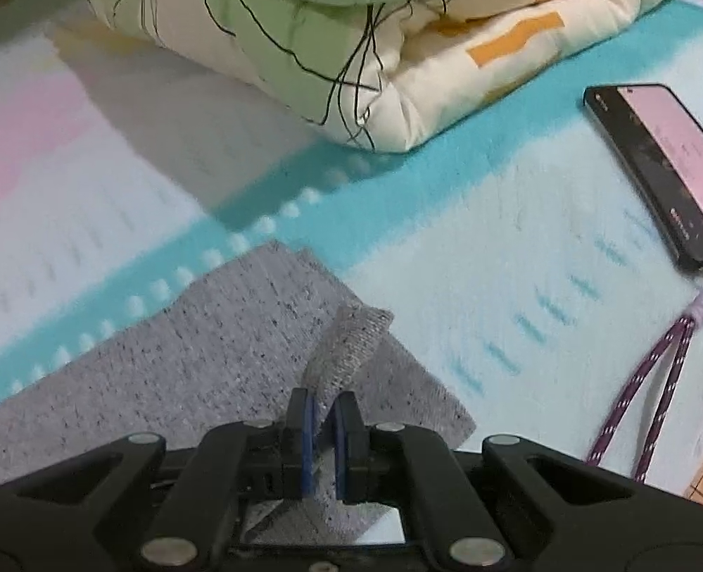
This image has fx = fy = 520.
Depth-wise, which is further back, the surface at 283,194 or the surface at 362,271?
surface at 283,194
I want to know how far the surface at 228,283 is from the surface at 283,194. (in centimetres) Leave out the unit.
6.8
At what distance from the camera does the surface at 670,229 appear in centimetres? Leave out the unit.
25.0
